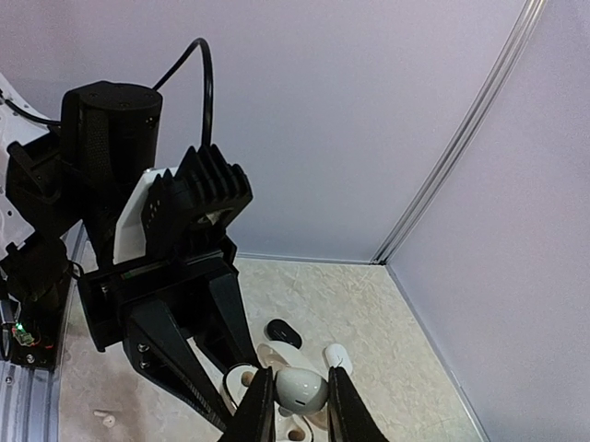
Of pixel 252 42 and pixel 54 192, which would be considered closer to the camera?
pixel 54 192

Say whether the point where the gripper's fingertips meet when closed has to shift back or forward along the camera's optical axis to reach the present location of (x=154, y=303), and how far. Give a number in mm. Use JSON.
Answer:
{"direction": "forward", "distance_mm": 47}

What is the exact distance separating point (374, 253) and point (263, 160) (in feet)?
1.480

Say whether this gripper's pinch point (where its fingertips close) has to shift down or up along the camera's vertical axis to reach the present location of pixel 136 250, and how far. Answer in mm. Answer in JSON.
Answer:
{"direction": "up", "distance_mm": 36}

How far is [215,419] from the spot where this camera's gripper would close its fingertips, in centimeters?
7.3

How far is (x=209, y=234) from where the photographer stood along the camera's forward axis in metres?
0.143

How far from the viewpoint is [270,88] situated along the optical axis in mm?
484

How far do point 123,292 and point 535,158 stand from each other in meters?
0.683

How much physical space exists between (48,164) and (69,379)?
0.295 metres

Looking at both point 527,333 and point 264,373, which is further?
point 527,333

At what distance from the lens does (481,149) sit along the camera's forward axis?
2.008ft

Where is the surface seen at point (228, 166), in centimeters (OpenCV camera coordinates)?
(-2.6, -2.1, 11.8)

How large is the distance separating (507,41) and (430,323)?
2.264 ft

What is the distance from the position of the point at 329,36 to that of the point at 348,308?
1.700 ft

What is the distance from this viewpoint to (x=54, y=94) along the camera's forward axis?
36.6 cm

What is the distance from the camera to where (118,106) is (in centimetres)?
15.7

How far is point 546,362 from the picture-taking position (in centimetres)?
41.2

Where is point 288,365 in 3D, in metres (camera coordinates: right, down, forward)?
(-0.004, 0.066, 0.131)

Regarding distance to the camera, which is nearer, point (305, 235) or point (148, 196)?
point (148, 196)

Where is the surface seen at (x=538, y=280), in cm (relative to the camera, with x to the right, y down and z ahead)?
(45.8, 11.5, 46.4)

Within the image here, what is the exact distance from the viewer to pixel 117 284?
141 millimetres

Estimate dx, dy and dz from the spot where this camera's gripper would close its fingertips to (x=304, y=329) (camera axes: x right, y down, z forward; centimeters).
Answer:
(1.4, 14.6, 45.3)

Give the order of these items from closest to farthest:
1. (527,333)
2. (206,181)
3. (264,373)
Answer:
(264,373), (206,181), (527,333)

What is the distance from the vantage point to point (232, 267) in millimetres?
204

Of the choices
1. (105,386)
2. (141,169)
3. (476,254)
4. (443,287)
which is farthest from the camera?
(443,287)

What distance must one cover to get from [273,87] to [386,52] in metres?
0.214

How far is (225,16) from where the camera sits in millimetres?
386
